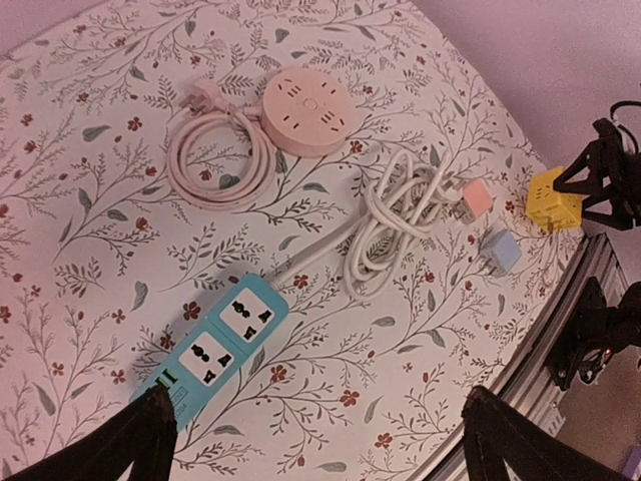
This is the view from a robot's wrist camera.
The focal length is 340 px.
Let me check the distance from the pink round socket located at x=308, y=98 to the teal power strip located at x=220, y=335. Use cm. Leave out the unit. 24.7
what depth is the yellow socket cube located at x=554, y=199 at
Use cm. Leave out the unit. 35.1
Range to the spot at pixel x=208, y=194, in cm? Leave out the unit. 30.2
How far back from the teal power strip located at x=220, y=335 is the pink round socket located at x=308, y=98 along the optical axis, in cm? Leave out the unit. 8.1
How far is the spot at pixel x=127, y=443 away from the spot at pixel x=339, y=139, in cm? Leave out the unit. 31.7
